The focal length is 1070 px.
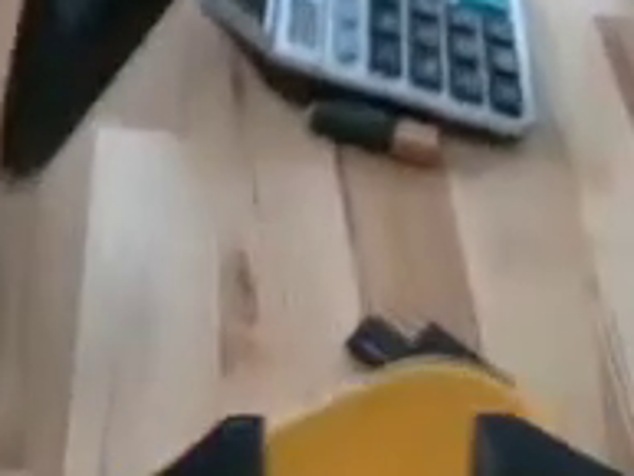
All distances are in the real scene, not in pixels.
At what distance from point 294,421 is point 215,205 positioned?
0.423 ft

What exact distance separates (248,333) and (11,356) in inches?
2.88

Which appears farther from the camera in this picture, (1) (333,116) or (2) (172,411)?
(1) (333,116)

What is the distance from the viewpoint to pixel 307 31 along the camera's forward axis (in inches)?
15.96

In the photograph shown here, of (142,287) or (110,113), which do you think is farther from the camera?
(110,113)

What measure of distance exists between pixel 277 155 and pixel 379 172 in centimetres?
3.9

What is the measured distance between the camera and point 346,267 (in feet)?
1.197

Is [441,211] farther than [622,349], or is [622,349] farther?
[441,211]

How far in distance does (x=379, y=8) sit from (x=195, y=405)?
7.59 inches

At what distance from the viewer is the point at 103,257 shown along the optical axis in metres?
0.347

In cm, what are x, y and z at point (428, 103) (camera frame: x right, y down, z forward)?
(4.2, -5.0, 40.5)

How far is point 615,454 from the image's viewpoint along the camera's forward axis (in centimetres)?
33.4

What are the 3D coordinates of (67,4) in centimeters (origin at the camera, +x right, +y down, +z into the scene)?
(-4.2, -3.9, 18.0)

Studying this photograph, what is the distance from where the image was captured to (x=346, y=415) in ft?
0.893

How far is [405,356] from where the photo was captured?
331 millimetres

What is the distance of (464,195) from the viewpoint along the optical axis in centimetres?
40.2

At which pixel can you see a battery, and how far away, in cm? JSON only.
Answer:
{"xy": [379, 132], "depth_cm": 40.3}

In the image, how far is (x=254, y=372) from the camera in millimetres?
328

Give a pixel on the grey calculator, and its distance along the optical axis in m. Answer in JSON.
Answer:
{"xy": [385, 8], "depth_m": 0.432}
